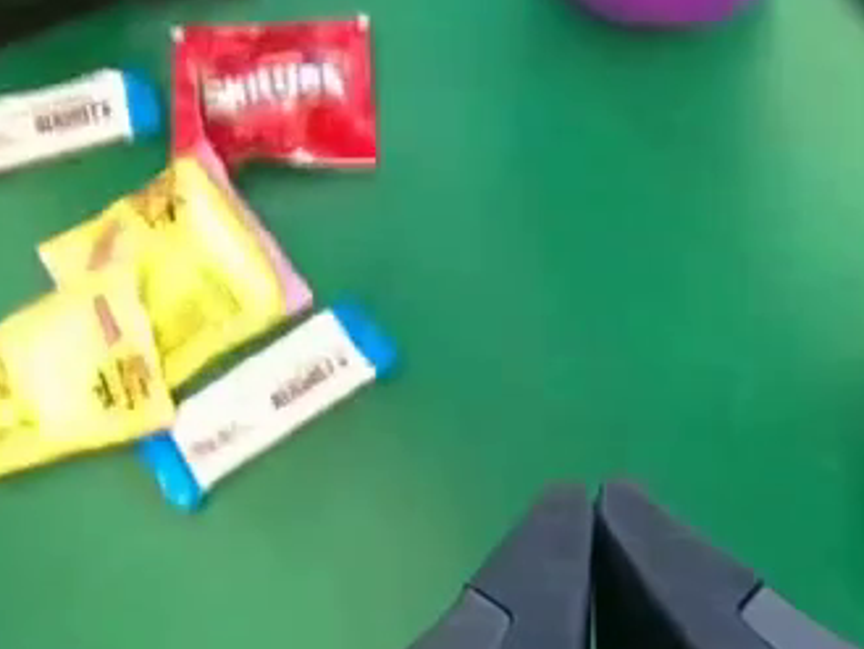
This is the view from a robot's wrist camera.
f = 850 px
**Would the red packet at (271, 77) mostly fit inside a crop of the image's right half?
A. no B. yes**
A

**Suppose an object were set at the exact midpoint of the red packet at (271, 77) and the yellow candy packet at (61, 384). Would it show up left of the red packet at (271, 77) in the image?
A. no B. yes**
B

